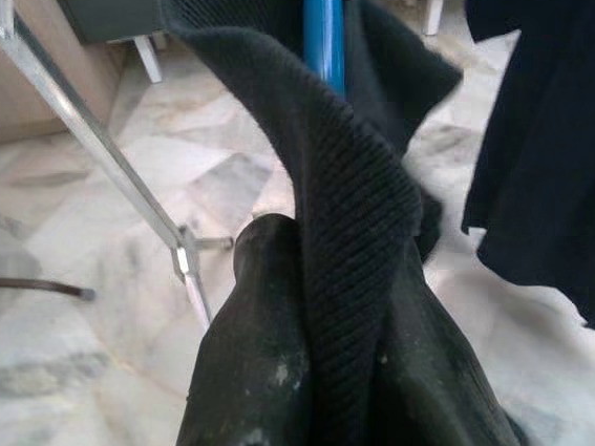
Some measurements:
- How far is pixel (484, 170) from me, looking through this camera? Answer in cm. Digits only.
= 69.5
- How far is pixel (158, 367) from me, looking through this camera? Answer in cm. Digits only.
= 80.7
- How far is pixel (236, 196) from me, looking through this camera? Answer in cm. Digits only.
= 107.4
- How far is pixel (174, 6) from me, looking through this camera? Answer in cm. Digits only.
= 8.0
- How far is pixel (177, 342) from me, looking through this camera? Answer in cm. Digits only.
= 83.3
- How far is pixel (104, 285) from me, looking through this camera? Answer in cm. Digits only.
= 92.8
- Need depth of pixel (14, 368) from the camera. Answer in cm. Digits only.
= 82.9
